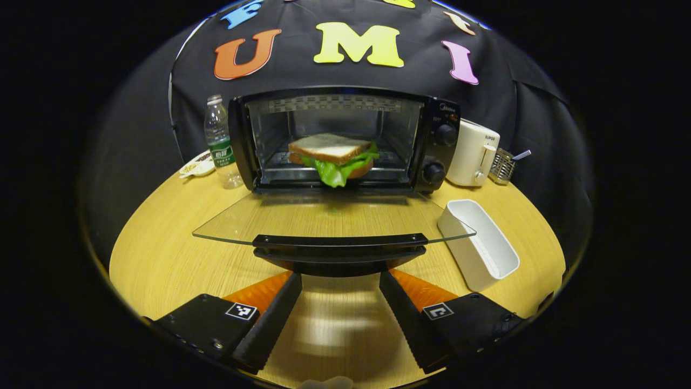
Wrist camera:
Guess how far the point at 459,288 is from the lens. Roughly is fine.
14 cm

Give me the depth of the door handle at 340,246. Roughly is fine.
11 cm

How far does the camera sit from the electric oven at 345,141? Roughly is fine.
27 cm

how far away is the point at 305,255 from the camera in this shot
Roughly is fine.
11 cm

